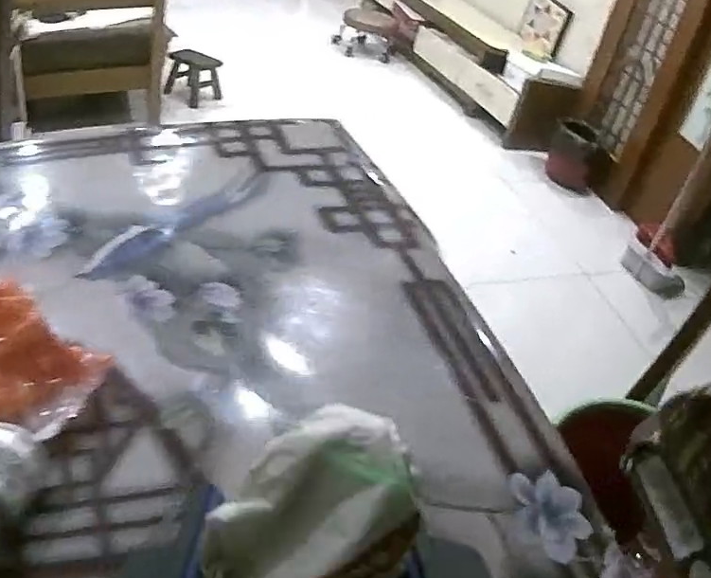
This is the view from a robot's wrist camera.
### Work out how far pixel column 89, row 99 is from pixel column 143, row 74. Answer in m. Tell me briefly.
roughly 0.36 meters

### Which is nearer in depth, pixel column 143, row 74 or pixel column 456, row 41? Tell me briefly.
Looks like pixel column 143, row 74.

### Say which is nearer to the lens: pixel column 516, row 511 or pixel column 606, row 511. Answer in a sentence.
That would be pixel column 516, row 511.

